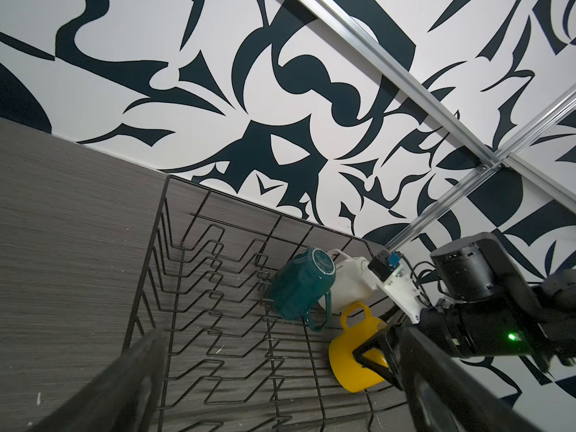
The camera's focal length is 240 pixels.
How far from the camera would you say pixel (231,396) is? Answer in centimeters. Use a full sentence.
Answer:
From the viewpoint of this photo, pixel (231,396) is 33.1 cm away.
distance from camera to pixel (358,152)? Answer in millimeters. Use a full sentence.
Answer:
Along the camera's viewing axis, pixel (358,152) is 650 mm out.
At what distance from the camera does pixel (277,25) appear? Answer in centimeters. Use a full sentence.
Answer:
The distance between the lens and pixel (277,25) is 41.7 cm.
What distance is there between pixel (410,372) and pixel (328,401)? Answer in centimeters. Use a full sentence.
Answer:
The distance from pixel (410,372) to pixel (328,401) is 39.3 cm.
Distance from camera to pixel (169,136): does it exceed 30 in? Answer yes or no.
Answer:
no
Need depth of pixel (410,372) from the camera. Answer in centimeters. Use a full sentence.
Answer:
The range from the camera to pixel (410,372) is 8.9 cm.
